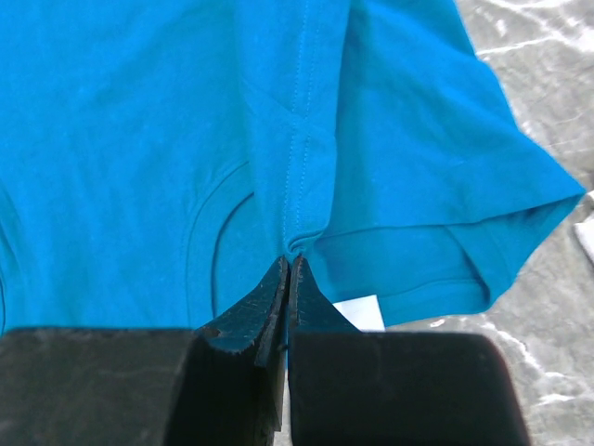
- Along the viewing direction, how far away is the point at (300, 56)?
A) 0.19 m B) 0.05 m C) 0.03 m D) 0.10 m
- A
- Give me the range from the camera to the point at (252, 151).
A) 0.11 m B) 0.35 m C) 0.20 m
- C
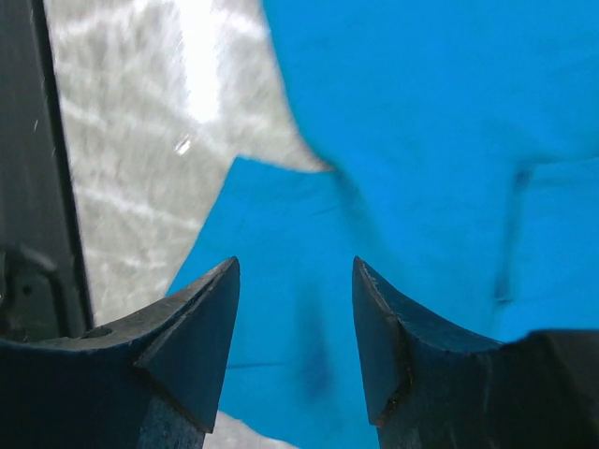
- Along the viewing direction, how far away is the point at (136, 110)?
A) 0.45 m B) 0.23 m C) 0.92 m
- B
- Give me the range from the camera to the point at (503, 299).
A) 0.46 m B) 0.12 m C) 0.90 m D) 0.24 m
- D
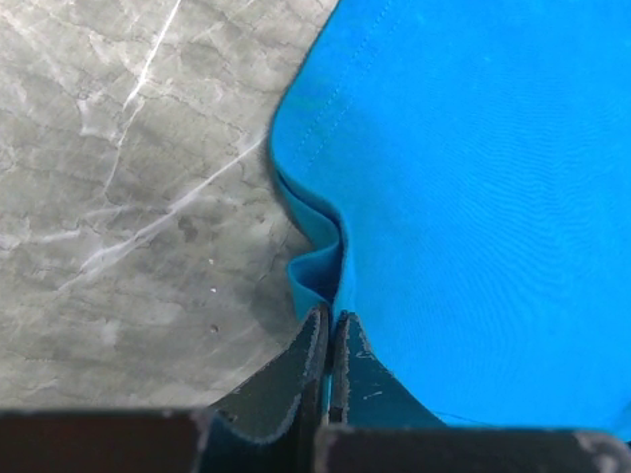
- Along the viewing direction, how far away is the point at (488, 66)?
A) 0.20 m B) 0.40 m
- A
- Give me the range from the camera to the point at (102, 90).
A) 0.15 m B) 0.31 m
- A
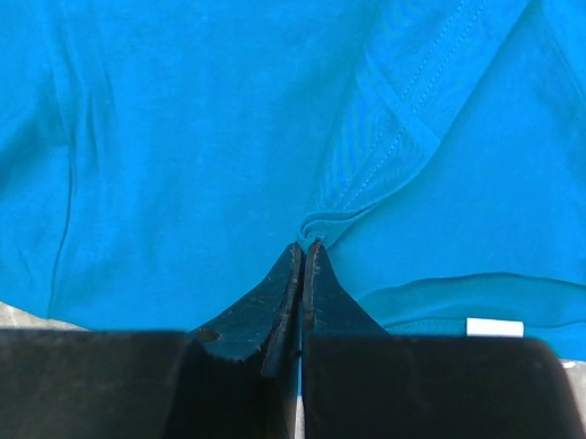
- Along the viewing direction, how far away is the point at (516, 42)?
A) 0.18 m B) 0.09 m
- A
- Give me the range from the camera to the point at (298, 126).
A) 0.30 m B) 0.20 m
- B
